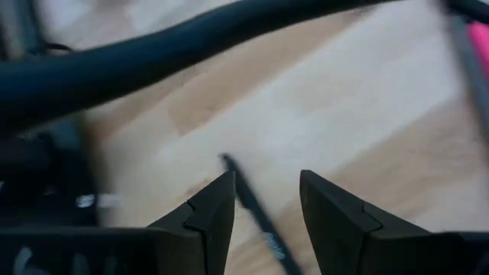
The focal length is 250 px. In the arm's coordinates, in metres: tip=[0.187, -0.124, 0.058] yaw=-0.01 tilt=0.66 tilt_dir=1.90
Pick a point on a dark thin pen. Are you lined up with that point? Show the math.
Dark thin pen: at (256, 214)
Where the gripper would land if it went straight down: (287, 192)
Gap right in the picture ≈ -0.023 m
Gap up in the picture ≈ -0.015 m
Picture right, in the arm's axes = (cos(yaw), sin(yaw)) = (cos(-0.01), sin(-0.01)) = (1.000, -0.010)
Picture up, in the arm's axes = (-sin(yaw), cos(yaw)) = (0.010, 1.000)
Move = gap right * picture right + gap up * picture up = -0.023 * (1.000, -0.010) + (-0.015) * (0.010, 1.000) = (-0.023, -0.015) m
Target = tip + move = (0.187, -0.124) + (-0.023, -0.015) = (0.164, -0.139) m
Distance to move = sqrt((-0.023)^2 + (-0.015)^2) = 0.027 m
Lined up (within 0.02 m)? 0.027 >= 0.02, so no
